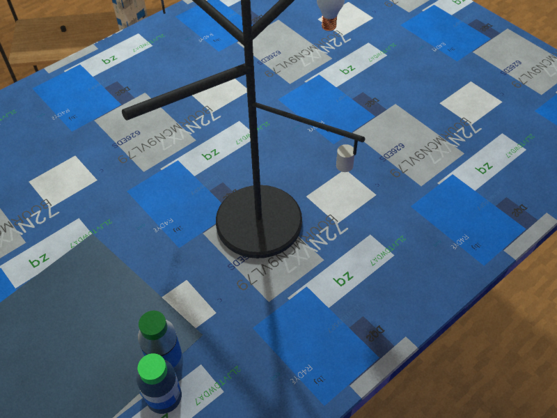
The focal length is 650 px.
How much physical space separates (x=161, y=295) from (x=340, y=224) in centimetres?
26.5

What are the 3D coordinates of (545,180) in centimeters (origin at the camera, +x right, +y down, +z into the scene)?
(39.4, -4.2, 96.0)

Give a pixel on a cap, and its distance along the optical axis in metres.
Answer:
(344, 158), 0.610 metres

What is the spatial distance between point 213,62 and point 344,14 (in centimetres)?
26.7

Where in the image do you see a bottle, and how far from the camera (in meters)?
(159, 338), 0.720 meters

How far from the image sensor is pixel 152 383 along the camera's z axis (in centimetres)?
70.0

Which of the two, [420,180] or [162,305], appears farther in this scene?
[420,180]

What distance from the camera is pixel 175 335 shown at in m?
0.742

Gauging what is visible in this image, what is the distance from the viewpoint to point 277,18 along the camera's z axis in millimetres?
1198

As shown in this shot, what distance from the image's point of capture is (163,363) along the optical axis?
703 millimetres

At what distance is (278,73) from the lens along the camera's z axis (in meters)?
1.108

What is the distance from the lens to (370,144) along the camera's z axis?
1.007 m

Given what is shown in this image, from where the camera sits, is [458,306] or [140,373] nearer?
[140,373]

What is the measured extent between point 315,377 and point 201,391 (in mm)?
137

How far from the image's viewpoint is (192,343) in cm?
81.0

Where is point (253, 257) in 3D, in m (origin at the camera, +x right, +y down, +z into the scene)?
(-0.034, 0.065, 0.880)

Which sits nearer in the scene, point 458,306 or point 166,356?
point 166,356

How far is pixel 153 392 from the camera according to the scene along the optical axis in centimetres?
70.8

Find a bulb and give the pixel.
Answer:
[329, 12]

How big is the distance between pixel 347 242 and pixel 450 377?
1.001m
